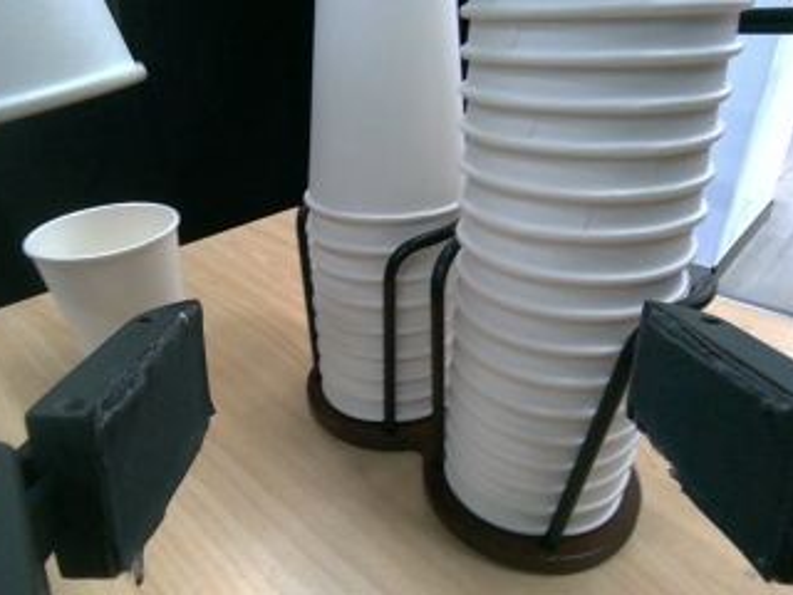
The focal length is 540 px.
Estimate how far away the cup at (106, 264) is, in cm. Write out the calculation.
Physical span ≈ 8.1 cm
Endpoints: (53, 296), (177, 223)
Span in the image = √((177 − 53)² + (296 − 223)²) = 144 px
Depth = focal length × physical span ÷ span in the image = 540 × 8.1 ÷ 144 = 30.4 cm
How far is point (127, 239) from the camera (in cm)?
36.0
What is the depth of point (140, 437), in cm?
7.1
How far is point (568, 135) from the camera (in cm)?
16.2
